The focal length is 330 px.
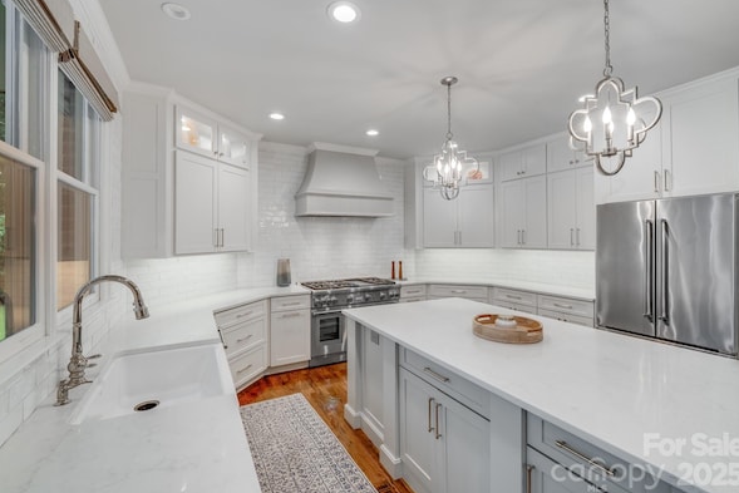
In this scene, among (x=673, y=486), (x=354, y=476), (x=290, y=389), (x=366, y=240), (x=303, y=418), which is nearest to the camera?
(x=673, y=486)

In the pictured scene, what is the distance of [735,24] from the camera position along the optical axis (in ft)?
5.86

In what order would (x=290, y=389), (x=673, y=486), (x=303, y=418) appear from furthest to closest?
(x=290, y=389) → (x=303, y=418) → (x=673, y=486)

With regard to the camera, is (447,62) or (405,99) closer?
(447,62)

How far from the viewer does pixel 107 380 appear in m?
1.46

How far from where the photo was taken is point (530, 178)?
4.07 metres

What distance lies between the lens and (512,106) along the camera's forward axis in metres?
2.93

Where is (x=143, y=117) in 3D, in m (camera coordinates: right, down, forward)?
(-1.74, -1.00, 2.57)

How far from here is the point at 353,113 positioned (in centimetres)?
311

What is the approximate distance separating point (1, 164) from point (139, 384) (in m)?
1.18

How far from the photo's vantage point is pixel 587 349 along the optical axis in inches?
62.9

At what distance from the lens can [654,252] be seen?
259 centimetres

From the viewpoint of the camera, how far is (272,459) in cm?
225

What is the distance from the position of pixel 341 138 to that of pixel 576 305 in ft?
10.2

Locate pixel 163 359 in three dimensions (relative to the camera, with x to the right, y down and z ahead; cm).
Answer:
(-110, 60, 181)

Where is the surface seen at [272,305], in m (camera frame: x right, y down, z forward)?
(-1.04, 0.63, 3.62)

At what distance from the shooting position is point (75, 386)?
1.30 m

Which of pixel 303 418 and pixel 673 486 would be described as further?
pixel 303 418

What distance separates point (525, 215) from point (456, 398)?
3170 millimetres

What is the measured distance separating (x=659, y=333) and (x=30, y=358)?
3608 mm

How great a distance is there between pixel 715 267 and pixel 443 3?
8.30 ft

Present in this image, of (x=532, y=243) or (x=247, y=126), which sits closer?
(x=247, y=126)

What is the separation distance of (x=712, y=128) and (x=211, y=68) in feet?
11.8
